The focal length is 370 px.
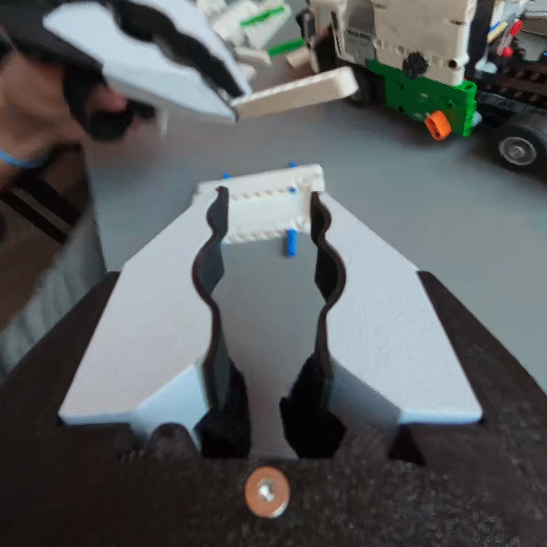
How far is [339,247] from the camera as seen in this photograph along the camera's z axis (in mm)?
102

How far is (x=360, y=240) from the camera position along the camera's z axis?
10.4cm

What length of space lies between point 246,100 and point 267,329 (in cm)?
11.4

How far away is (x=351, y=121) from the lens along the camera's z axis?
0.850ft

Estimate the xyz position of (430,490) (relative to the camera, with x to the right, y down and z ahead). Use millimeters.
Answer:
(21, 28, 53)

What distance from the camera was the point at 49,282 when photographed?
42.2cm

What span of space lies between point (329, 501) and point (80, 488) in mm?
33

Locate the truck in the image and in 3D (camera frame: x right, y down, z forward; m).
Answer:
[455, 38], at (0.088, -0.113, 0.167)

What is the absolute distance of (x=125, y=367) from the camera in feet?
0.239

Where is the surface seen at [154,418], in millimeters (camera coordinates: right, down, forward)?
(-20, 24, 67)

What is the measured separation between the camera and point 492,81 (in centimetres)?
19.6

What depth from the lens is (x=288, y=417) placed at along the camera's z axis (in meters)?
0.175

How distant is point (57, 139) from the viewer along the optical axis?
0.284 metres

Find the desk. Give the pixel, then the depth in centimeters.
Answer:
[455, 270], 18.6 centimeters
